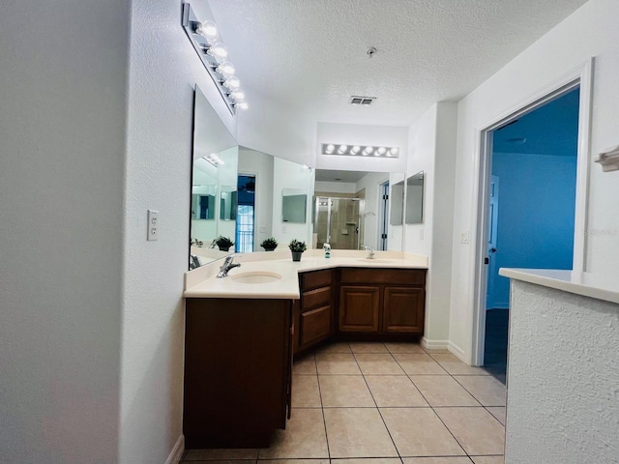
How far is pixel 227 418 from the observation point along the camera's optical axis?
1342mm

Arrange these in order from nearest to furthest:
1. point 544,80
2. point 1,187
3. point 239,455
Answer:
point 1,187
point 239,455
point 544,80

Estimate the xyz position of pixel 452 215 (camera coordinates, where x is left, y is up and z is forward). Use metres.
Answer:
(-1.36, 0.16, 2.56)

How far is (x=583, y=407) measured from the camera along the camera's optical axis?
0.58 m

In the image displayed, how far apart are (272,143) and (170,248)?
1802 millimetres

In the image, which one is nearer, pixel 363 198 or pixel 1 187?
pixel 1 187

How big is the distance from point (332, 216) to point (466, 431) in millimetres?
2146

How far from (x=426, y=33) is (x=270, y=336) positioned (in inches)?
79.5

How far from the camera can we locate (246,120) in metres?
2.40

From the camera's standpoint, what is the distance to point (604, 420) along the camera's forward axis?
54cm

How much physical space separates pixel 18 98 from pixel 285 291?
117cm

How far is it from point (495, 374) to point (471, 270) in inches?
33.4

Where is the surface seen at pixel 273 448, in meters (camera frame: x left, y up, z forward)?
(0.19, -1.10, 1.37)

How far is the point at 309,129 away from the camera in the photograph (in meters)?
3.02

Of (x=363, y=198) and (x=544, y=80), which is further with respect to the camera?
(x=363, y=198)

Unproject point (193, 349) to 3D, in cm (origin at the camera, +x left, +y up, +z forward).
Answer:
(58, -59, 134)

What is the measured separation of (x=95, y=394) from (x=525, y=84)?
9.09ft

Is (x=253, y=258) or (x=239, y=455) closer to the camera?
(x=239, y=455)

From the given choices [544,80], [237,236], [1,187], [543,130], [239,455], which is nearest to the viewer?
[1,187]

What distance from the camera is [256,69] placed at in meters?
2.12

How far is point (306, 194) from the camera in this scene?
3.01 meters

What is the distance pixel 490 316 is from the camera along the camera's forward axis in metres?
3.74

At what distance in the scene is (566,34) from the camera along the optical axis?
5.00ft
